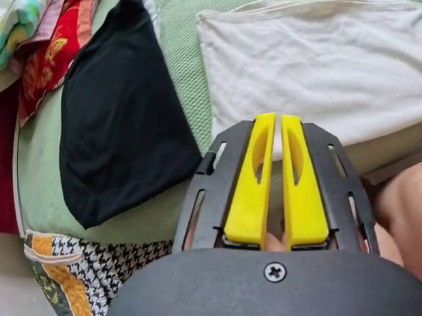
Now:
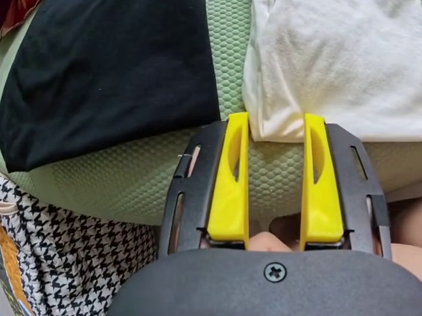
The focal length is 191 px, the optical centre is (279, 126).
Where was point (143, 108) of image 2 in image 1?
[165, 173]
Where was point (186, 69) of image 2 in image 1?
[182, 146]
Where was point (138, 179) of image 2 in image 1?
[172, 210]
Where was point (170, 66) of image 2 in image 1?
[172, 146]
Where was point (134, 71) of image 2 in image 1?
[154, 153]
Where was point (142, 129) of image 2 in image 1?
[168, 184]
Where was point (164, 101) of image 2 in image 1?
[175, 167]
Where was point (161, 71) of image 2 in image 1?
[168, 150]
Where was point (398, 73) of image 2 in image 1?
[316, 106]
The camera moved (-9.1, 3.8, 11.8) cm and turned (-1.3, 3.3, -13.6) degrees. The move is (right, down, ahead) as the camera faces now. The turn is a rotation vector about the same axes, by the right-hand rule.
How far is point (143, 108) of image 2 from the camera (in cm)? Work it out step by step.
Match in image 1: (165, 173)
Lens distortion: too large to triangulate
Depth by eye ≈ 14.0 cm
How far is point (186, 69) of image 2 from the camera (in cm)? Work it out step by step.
Match in image 1: (182, 146)
Lens distortion: too large to triangulate
Depth by eye ≈ 15.6 cm
